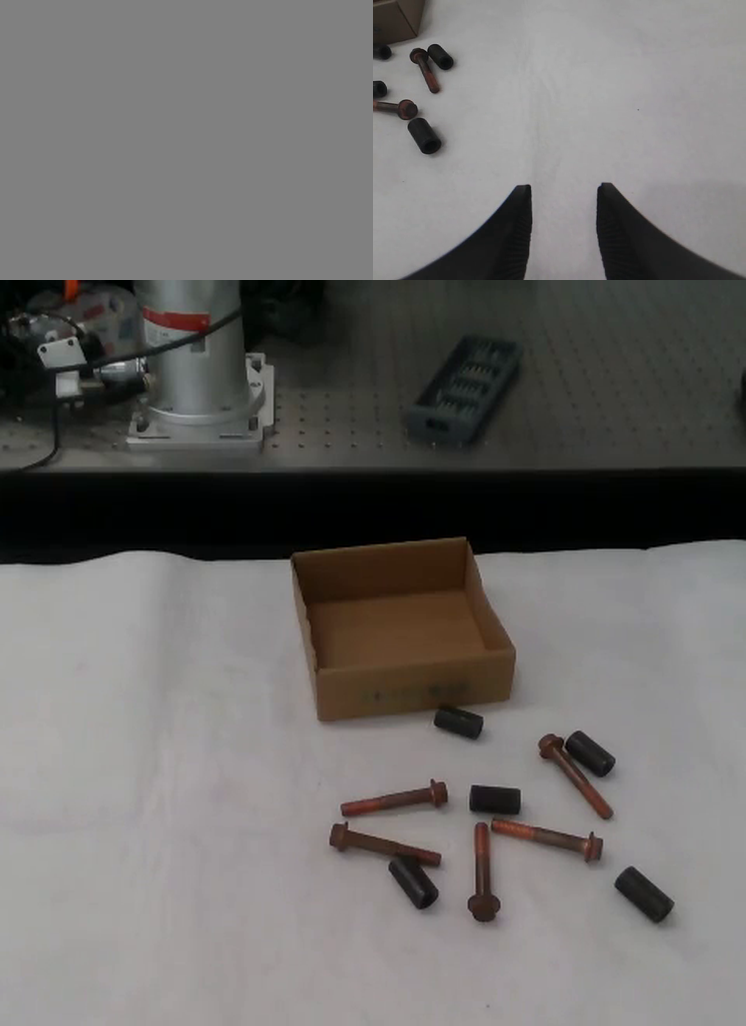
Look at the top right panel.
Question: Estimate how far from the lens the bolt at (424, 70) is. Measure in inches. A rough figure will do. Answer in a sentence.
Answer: The bolt at (424, 70) appears at a camera distance of 13 in.

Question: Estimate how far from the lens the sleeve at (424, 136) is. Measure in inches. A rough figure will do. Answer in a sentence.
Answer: The sleeve at (424, 136) appears at a camera distance of 10 in.

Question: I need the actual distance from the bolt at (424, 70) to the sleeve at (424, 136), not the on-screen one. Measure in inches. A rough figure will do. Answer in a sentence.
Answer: A string stretched from the bolt at (424, 70) to the sleeve at (424, 136) would measure 4 in.

